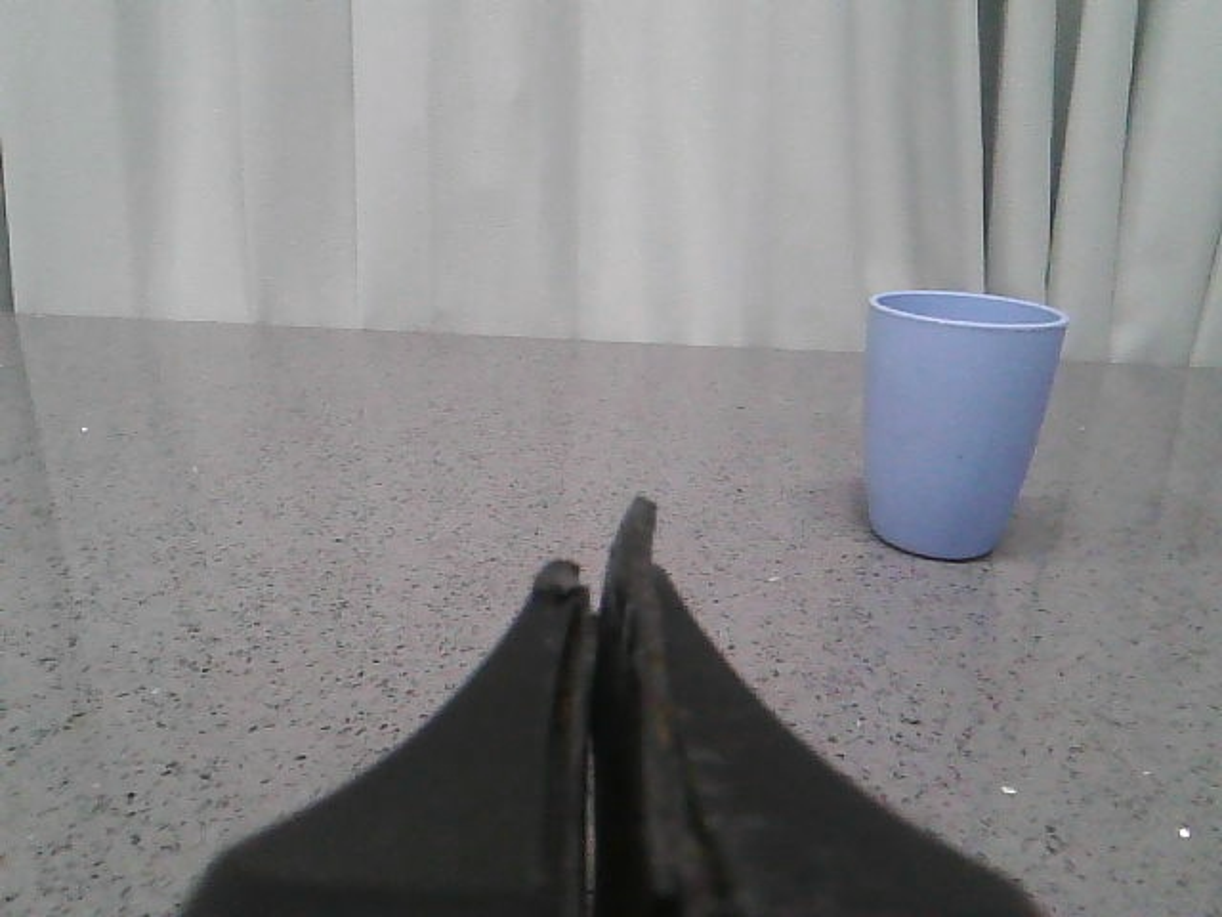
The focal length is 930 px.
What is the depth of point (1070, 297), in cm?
78.2
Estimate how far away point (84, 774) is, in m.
0.25
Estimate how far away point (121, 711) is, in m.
0.28
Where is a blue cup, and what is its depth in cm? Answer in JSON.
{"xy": [961, 363], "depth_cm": 36.8}
